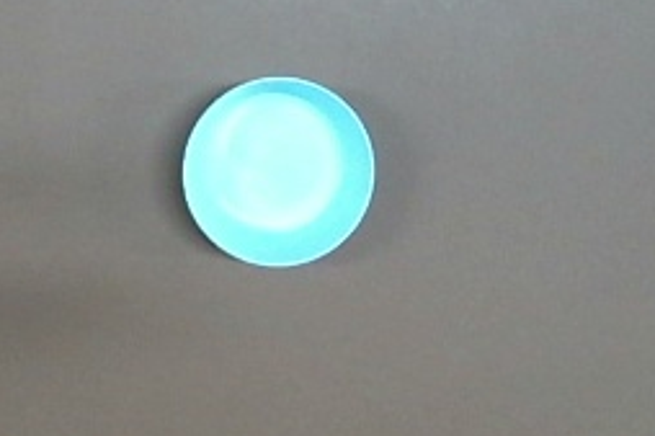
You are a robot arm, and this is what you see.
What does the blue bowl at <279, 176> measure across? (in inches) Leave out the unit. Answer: 4.9
